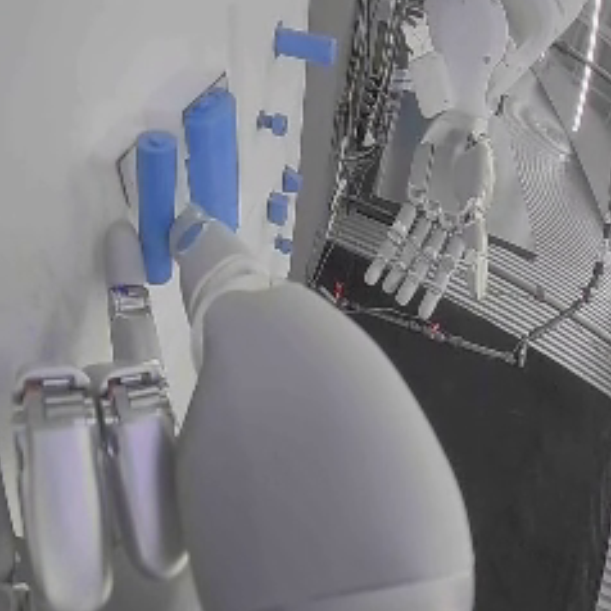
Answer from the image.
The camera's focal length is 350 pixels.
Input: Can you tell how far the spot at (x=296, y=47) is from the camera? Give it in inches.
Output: 9
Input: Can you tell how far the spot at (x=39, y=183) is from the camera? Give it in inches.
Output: 3
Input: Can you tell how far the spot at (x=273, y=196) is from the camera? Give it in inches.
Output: 12
